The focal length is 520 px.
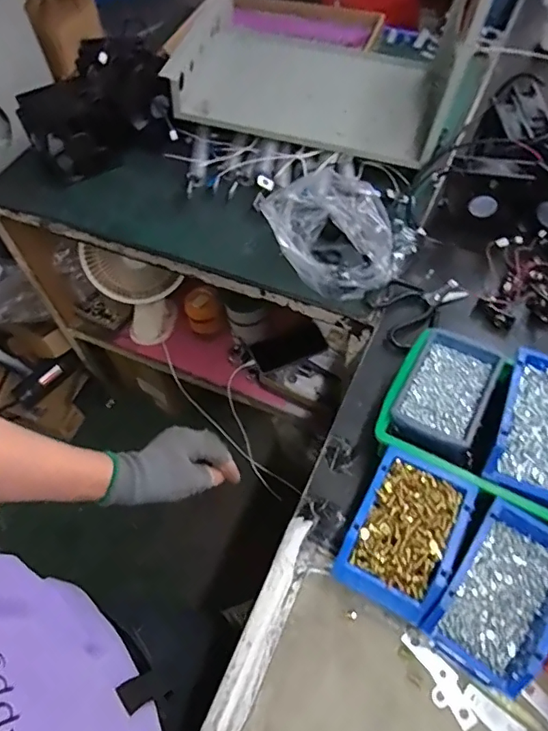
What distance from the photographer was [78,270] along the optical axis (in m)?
1.160

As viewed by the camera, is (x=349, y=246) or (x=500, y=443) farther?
(x=349, y=246)

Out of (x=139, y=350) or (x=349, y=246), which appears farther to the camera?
(x=139, y=350)

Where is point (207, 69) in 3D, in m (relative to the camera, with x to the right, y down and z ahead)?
(-0.121, -0.538, 0.939)

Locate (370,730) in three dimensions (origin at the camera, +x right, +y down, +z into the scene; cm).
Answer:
(9.5, 36.2, 51.2)

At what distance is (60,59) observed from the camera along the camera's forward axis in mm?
1298

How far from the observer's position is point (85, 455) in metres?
0.471

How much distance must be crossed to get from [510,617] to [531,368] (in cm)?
27.1

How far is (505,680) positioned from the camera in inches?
19.42

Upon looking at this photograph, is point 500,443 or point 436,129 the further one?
point 436,129

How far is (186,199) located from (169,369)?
426 millimetres

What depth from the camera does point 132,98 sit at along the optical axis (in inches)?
35.79

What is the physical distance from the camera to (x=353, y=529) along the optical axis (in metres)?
0.544

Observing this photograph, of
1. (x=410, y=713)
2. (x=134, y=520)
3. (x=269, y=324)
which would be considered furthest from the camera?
(x=134, y=520)

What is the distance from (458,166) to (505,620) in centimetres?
61.4

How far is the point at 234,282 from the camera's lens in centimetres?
83.0

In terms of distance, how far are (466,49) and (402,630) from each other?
2.460 feet

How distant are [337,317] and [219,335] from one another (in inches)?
17.30

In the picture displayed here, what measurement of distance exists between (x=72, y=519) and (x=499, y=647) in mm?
1124

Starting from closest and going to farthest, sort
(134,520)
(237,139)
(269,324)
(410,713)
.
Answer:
(410,713) → (237,139) → (269,324) → (134,520)

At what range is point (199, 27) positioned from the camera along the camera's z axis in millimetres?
987

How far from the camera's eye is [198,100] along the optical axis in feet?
2.936

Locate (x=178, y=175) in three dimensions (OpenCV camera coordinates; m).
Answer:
(-0.173, -0.345, 0.940)
